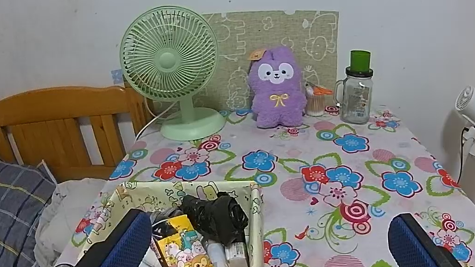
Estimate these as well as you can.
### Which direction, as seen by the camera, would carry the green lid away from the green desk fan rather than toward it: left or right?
right

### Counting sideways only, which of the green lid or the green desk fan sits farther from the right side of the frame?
the green desk fan

